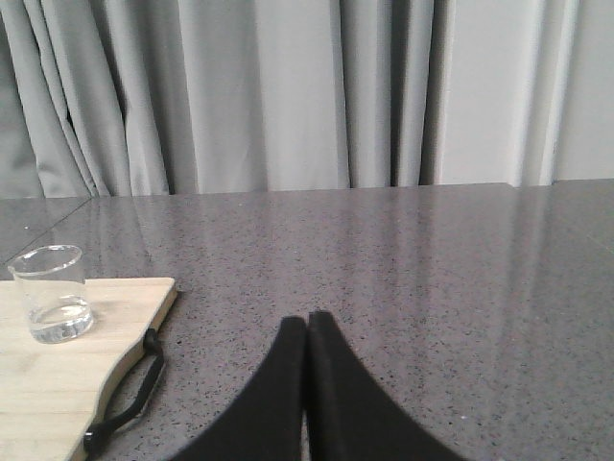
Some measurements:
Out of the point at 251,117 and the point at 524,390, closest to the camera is the point at 524,390.
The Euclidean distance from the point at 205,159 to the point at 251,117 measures 9.9cm.
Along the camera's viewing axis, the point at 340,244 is 55.5cm out.
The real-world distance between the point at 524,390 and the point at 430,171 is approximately 50.1cm.
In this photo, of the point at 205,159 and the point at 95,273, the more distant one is the point at 205,159.
